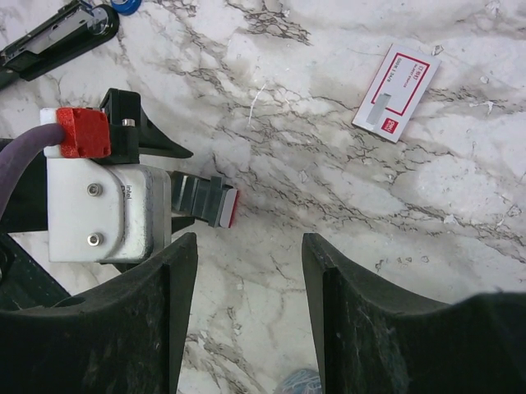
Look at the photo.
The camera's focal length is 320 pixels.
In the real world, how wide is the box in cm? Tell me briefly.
Somewhere near 3.7 cm.
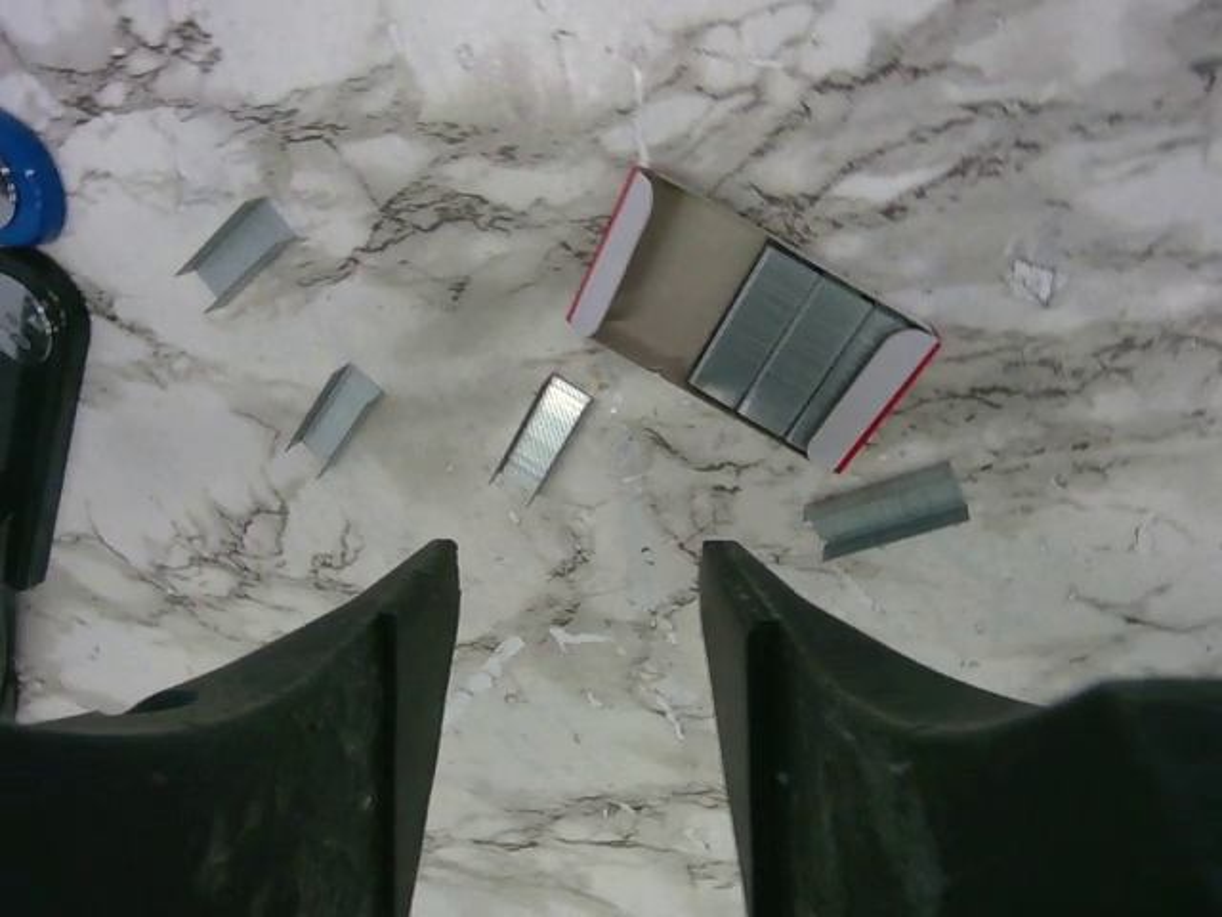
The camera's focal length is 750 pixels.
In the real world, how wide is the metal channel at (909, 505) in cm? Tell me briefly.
Somewhere near 1.6 cm.
